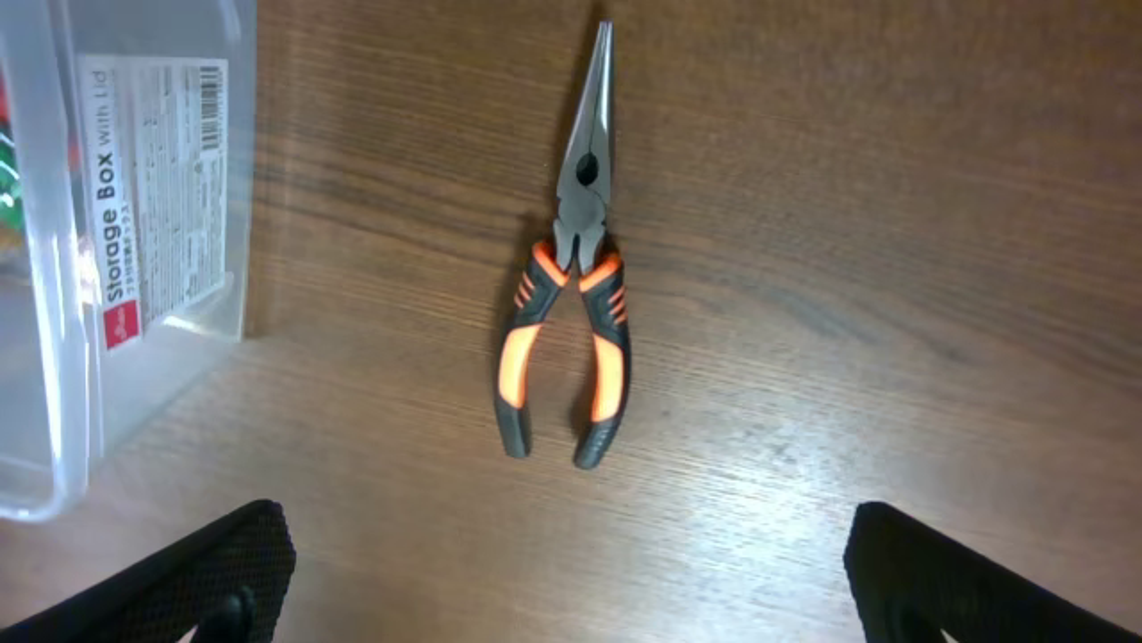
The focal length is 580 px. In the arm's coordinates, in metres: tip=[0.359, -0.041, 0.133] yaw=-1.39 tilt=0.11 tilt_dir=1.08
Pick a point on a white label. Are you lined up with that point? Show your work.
White label: pixel (152, 97)
Where the gripper would land: (598, 295)
Error right in the image ~ -0.124 m
Error up in the image ~ 0.067 m
Image right, in the arm's axes = (cos(yaw), sin(yaw)) = (cos(-1.39), sin(-1.39)) = (0.180, -0.984)
Image up, in the arm's axes = (-sin(yaw), cos(yaw)) = (0.984, 0.180)
Move = error right * image right + error up * image up = -0.124 * (0.180, -0.984) + 0.067 * (0.984, 0.180) = (0.044, 0.134) m
Goal = tip + move = (0.359, -0.041) + (0.044, 0.134) = (0.403, 0.093) m
Distance to move = sqrt(0.044**2 + 0.134**2) = 0.141 m
Lined up (within 0.02 m)? 0.141 >= 0.02, so no
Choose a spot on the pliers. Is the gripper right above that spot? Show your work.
Pliers: pixel (580, 243)
Where the gripper would land: (598, 295)
Error right in the image ~ -0.006 m
Error up in the image ~ 0.017 m
Image right, in the arm's axes = (cos(yaw), sin(yaw)) = (cos(-1.39), sin(-1.39)) = (0.180, -0.984)
Image up, in the arm's axes = (-sin(yaw), cos(yaw)) = (0.984, 0.180)
Move = error right * image right + error up * image up = -0.006 * (0.180, -0.984) + 0.017 * (0.984, 0.180) = (0.016, 0.009) m
Goal = tip + move = (0.359, -0.041) + (0.016, 0.009) = (0.375, -0.032) m
Distance to move = sqrt(0.016**2 + 0.009**2) = 0.018 m
Lined up (within 0.02 m)? 0.018 < 0.02, so yes
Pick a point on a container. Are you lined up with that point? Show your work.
Container: pixel (125, 70)
Where the gripper would land: (598, 295)
Error right in the image ~ -0.122 m
Error up in the image ~ 0.074 m
Image right, in the arm's axes = (cos(yaw), sin(yaw)) = (cos(-1.39), sin(-1.39)) = (0.180, -0.984)
Image up, in the arm's axes = (-sin(yaw), cos(yaw)) = (0.984, 0.180)
Move = error right * image right + error up * image up = -0.122 * (0.180, -0.984) + 0.074 * (0.984, 0.180) = (0.051, 0.133) m
Goal = tip + move = (0.359, -0.041) + (0.051, 0.133) = (0.410, 0.092) m
Distance to move = sqrt(0.051**2 + 0.133**2) = 0.142 m
Lined up (within 0.02 m)? 0.142 >= 0.02, so no
